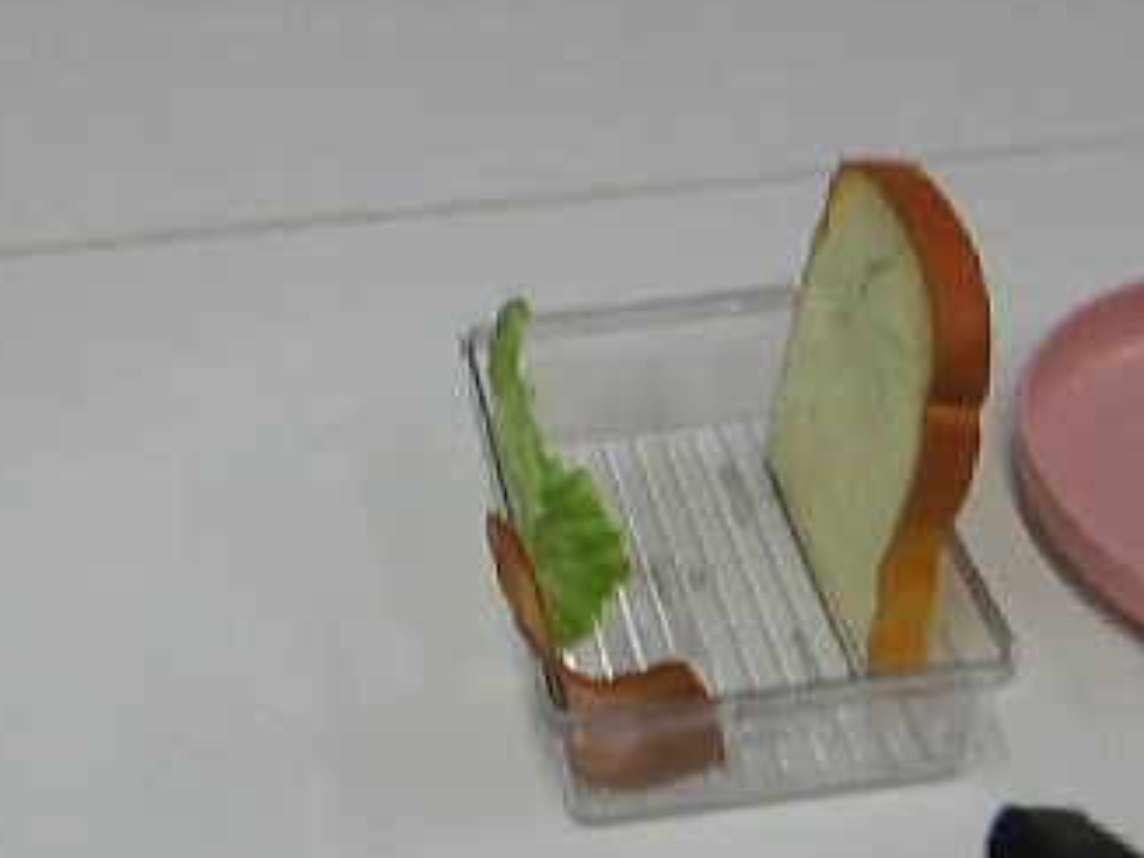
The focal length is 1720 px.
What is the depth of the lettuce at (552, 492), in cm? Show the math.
Actual size ≈ 9.8 cm
Edges: (492, 337), (601, 617)
Size in the image = √((601 - 492)² + (617 - 337)²) = 300 px
Depth = focal length × actual size / size in the image = 1720 × 9.8 / 300 = 56.2 cm
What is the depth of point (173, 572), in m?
0.587
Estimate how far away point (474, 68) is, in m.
0.865
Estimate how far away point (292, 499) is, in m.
0.616
